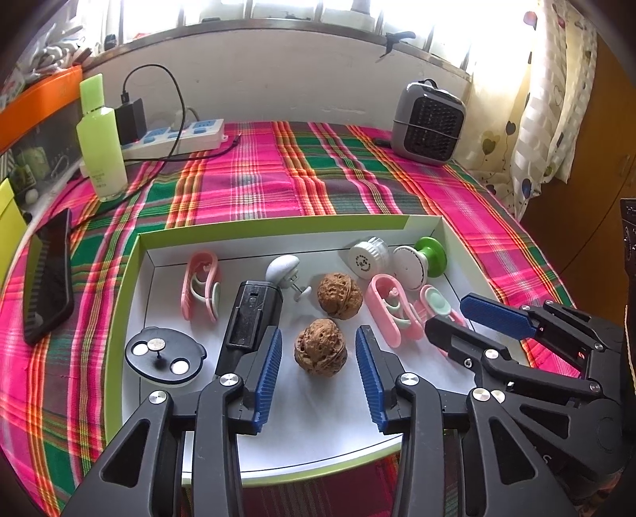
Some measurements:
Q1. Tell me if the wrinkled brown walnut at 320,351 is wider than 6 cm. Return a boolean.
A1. false

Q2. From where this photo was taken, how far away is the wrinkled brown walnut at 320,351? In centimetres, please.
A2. roughly 11.4 cm

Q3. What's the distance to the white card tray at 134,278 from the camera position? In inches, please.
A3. roughly 4.9 in

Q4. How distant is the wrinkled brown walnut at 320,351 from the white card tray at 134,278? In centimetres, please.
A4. roughly 12.4 cm

